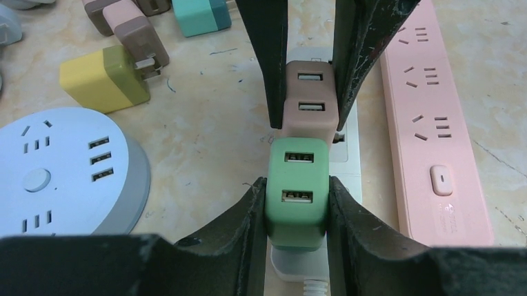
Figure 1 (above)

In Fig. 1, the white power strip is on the left.
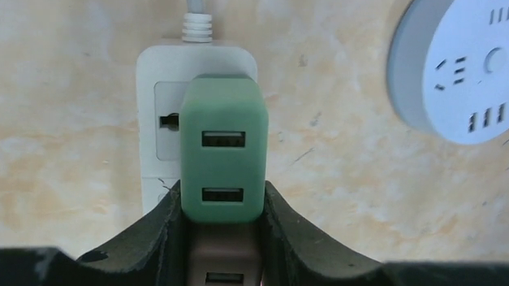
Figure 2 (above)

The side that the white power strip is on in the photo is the left.
